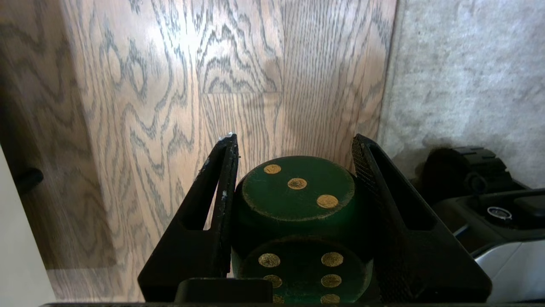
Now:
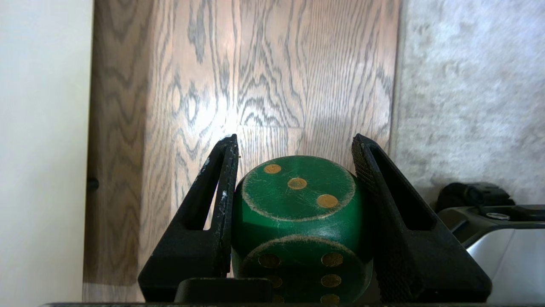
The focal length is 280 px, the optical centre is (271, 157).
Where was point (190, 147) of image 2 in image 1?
[145, 125]
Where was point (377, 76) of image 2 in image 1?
[373, 21]
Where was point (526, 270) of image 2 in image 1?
[521, 274]
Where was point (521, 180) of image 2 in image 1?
[514, 134]
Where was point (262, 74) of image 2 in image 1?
[224, 25]
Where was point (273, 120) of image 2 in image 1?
[244, 85]
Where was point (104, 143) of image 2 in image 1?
[33, 127]
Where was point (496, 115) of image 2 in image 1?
[505, 64]
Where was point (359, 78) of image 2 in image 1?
[350, 24]
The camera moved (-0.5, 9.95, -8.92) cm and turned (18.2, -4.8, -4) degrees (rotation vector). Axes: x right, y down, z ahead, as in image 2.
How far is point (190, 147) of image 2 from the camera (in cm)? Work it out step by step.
Same point in image 1: (145, 125)
Lens distortion: small
Without the rotation = (145, 125) rotated by (-18.2, 4.8, 4) degrees = (171, 207)
Parallax in y = 207 - 147 = 60 px
Pixels from centre = 207 - 157 = 50 px
Depth = (focal length × move down - pixels from centre × move ahead) / parallax = (280 × 9.95 - 50 × (-8.92)) / 60 = (2786 - (-446)) / 60 = 3232 / 60 = 53.9 cm
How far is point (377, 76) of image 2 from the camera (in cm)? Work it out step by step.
Same point in image 1: (373, 21)
Lens distortion: small
Without the rotation = (373, 21) rotated by (-18.2, 4.8, 4) degrees = (396, 124)
Parallax in y = 124 - 76 = 48 px
Pixels from centre = 124 - 157 = -33 px
Depth = (focal length × move down - pixels from centre × move ahead) / parallax = (280 × 9.95 - (-33) × (-8.92)) / 48 = (2786 - 294.36) / 48 = 2491.64 / 48 = 51.9 cm
